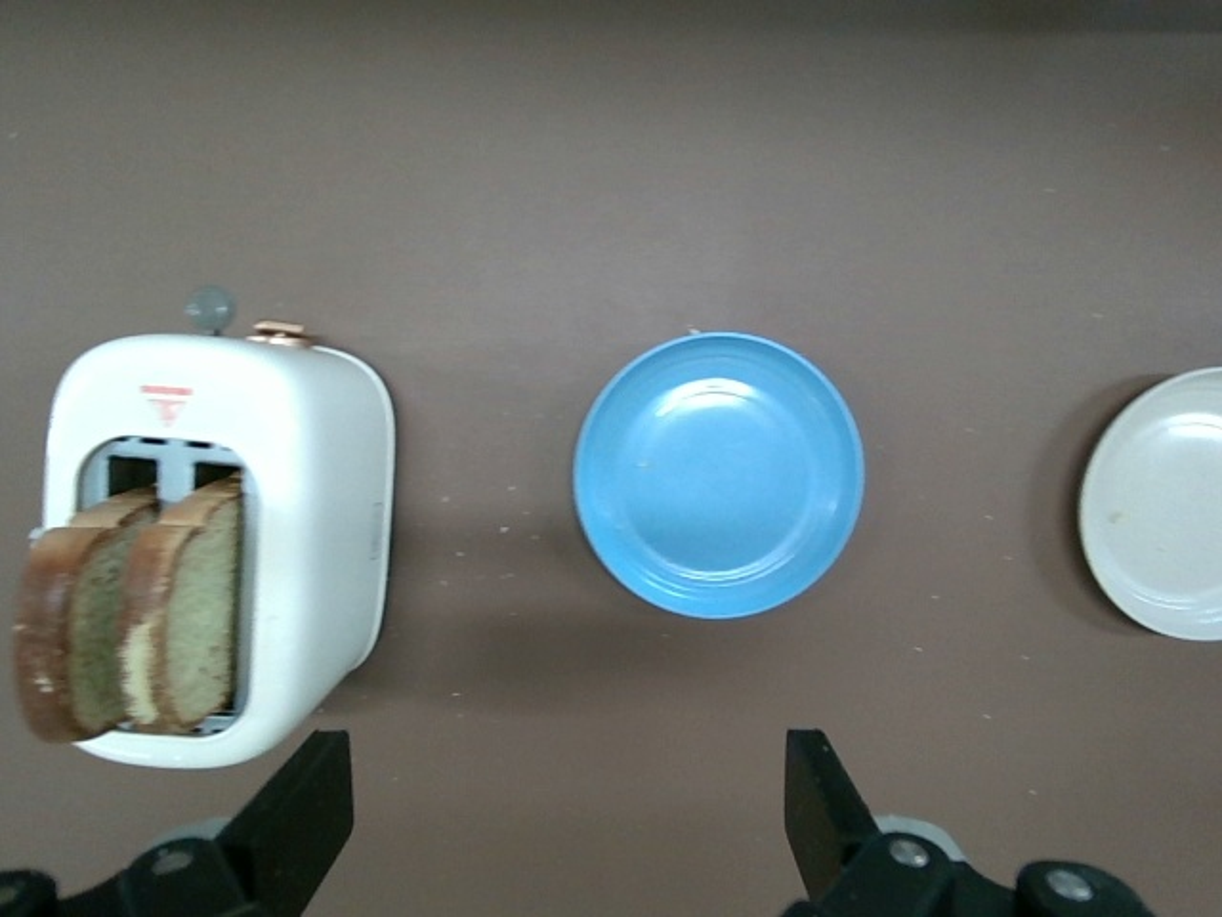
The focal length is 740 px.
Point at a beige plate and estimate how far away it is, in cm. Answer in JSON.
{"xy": [1165, 503], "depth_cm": 54.3}
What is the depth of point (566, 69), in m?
0.504
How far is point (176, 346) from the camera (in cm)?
36.0
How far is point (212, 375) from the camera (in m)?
0.358
